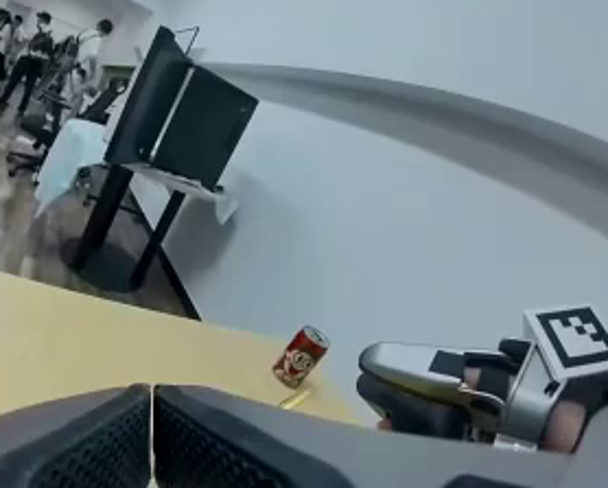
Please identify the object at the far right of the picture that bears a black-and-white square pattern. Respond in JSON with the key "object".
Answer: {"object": "hand-held gripper device with a square marker"}
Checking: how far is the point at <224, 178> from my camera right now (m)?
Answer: 2.02 metres
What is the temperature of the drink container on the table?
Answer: Cannot be determined from the photo
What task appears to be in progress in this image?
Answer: Handling items on a table with grippers
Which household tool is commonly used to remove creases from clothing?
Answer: A clothes iron
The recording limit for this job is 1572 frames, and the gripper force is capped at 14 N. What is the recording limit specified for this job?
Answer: The recording limit for this job is 1572 frames.
